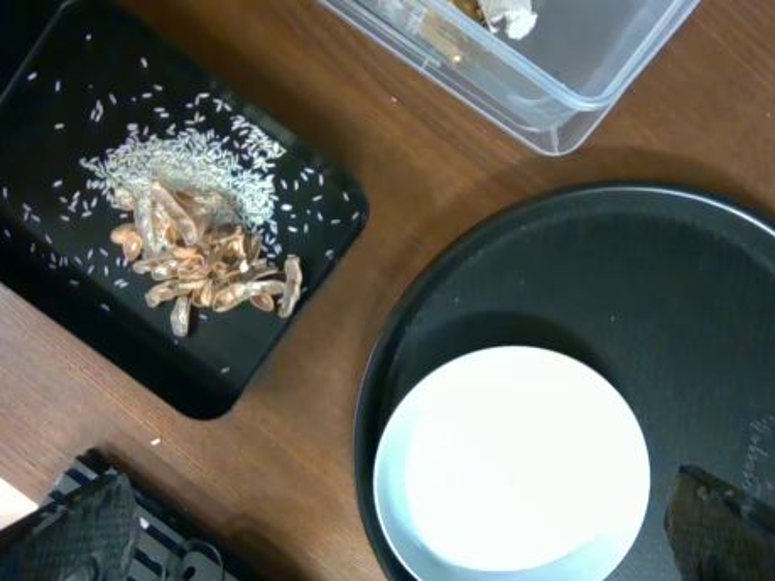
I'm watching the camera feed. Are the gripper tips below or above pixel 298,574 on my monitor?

Above.

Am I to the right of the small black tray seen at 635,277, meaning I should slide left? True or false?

False.

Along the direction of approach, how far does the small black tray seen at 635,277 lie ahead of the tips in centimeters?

28.0

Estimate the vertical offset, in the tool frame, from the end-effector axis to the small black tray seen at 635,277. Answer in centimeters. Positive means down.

7.8

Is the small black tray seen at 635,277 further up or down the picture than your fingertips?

Up.

